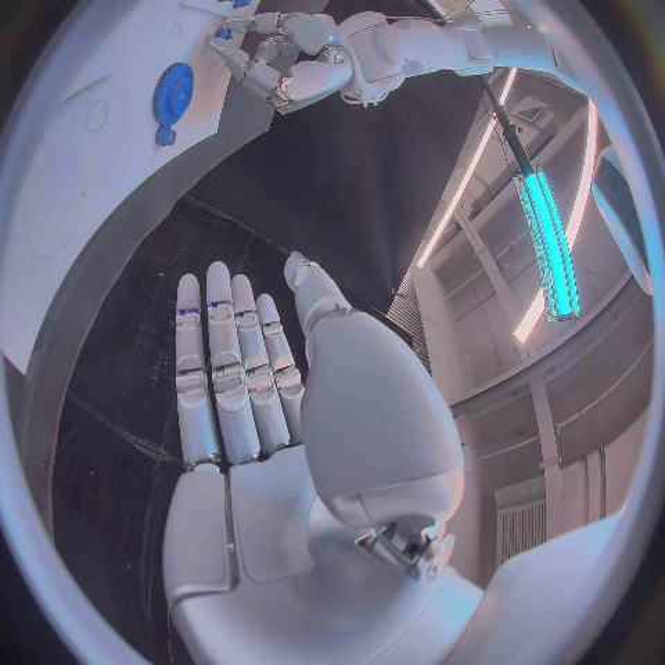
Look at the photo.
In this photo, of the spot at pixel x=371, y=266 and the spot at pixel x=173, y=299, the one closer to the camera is the spot at pixel x=173, y=299.
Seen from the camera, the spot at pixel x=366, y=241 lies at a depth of 0.983 m.
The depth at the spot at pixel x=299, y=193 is 0.793 m.
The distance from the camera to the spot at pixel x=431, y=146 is 0.701 m.
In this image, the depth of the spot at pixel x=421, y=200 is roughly 0.870 m.
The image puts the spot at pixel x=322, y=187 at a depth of 0.792 m.
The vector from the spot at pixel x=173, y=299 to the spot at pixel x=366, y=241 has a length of 0.952 m.
